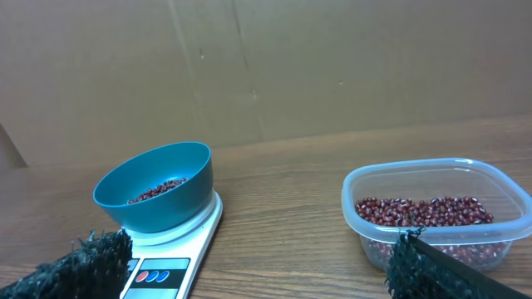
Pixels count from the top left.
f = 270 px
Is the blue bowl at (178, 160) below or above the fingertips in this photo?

above

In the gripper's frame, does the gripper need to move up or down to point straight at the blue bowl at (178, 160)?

down

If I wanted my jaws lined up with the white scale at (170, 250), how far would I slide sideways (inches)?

left 4.7

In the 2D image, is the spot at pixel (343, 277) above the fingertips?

no

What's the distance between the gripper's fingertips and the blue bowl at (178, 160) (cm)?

39.3

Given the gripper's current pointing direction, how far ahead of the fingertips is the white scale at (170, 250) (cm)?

18.6

